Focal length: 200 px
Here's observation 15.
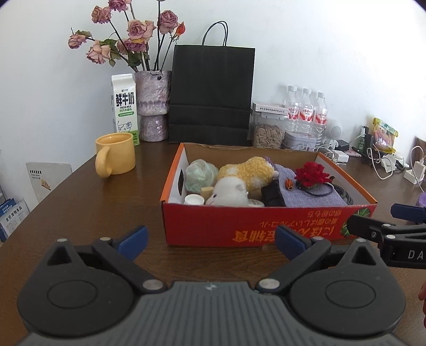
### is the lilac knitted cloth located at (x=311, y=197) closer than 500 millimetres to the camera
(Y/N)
Y

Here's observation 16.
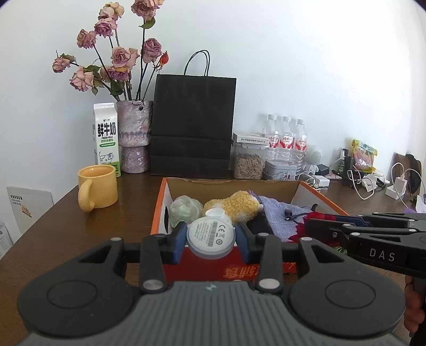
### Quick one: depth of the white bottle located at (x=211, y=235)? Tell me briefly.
128 millimetres.

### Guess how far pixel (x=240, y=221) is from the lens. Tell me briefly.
329 millimetres or so.

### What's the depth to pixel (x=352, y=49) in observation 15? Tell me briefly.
Approximately 539 millimetres.

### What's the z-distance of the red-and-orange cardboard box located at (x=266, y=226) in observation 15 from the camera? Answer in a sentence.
That's 234 millimetres.

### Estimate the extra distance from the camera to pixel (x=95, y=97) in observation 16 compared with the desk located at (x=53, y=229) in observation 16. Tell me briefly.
335 millimetres.

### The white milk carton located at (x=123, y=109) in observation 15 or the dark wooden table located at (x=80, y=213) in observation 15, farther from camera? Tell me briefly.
the white milk carton

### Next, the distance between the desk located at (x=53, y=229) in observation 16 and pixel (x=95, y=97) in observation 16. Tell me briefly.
Best guess: 545 millimetres.

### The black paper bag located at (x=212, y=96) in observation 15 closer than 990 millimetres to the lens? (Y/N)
Y

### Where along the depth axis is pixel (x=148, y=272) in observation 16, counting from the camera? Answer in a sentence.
The camera is 65 millimetres from pixel (x=148, y=272) in observation 16.

